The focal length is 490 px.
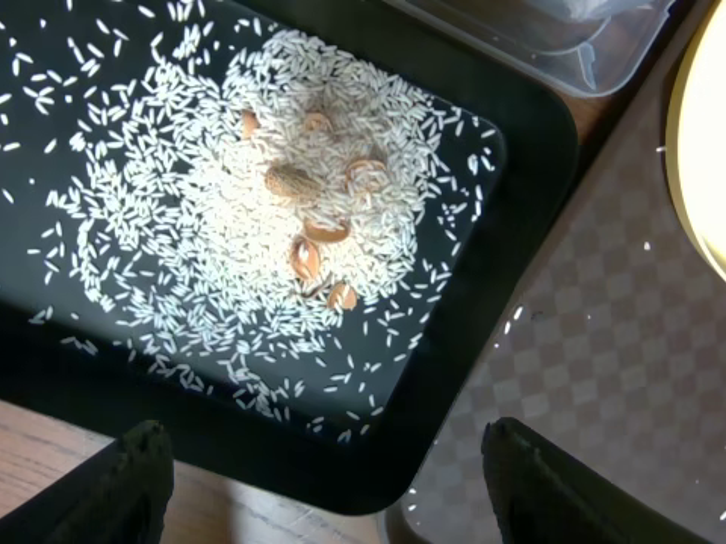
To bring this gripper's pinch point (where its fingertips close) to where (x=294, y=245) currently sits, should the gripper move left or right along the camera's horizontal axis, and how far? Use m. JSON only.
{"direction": "left", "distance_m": 0.022}

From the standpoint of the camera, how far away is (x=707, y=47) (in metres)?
0.205

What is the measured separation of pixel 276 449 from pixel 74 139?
160mm

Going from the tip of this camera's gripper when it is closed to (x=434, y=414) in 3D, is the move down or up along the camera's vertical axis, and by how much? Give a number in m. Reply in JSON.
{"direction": "down", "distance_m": 0.028}

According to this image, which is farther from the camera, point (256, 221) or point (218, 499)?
point (218, 499)

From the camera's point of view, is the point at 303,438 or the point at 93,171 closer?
the point at 93,171

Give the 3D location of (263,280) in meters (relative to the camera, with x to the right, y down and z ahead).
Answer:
(-0.044, 0.004, 0.216)

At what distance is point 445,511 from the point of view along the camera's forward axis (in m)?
0.257

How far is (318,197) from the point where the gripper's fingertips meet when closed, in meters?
0.129

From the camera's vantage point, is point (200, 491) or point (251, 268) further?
point (200, 491)

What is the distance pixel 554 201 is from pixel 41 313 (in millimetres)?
222

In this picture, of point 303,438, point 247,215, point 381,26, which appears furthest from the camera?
point 303,438

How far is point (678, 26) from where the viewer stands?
0.216 m

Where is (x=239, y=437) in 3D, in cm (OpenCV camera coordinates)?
(-5.6, 7.5, 21.8)

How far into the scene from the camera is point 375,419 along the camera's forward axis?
0.789ft

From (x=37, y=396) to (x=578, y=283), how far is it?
24.1cm

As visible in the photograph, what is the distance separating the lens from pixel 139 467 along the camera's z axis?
78mm

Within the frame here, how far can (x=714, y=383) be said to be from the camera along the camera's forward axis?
0.259 m

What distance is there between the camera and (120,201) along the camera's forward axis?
20.2cm

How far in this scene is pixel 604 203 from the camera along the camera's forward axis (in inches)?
9.05

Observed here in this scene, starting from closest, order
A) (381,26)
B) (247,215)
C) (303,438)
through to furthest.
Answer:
(381,26)
(247,215)
(303,438)

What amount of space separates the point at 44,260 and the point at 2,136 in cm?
5.4

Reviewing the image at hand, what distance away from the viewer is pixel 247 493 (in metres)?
0.244

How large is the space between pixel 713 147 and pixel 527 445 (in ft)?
0.693

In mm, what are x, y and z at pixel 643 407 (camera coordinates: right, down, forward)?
(140, 68, 257)

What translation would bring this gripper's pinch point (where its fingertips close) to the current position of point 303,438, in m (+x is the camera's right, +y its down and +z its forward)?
(-0.021, 0.047, 0.141)

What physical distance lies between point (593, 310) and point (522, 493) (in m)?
0.181
